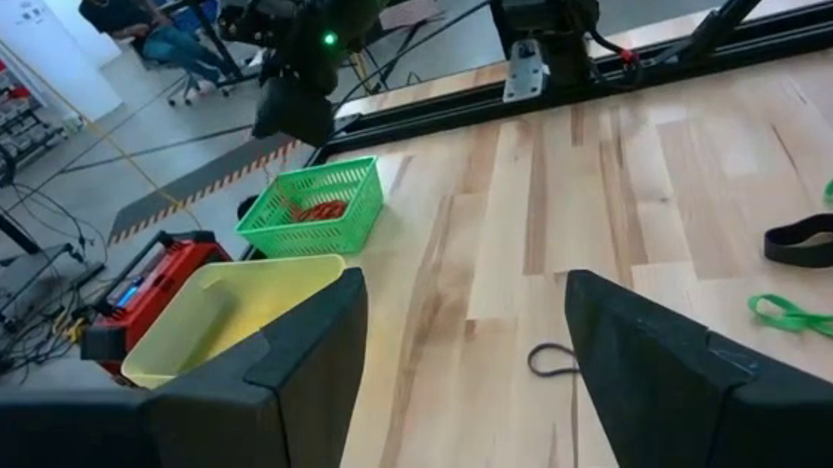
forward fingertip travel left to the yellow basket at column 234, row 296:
33.9 cm.
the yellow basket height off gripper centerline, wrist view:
Down by 20.4 cm.
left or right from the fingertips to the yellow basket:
Left.
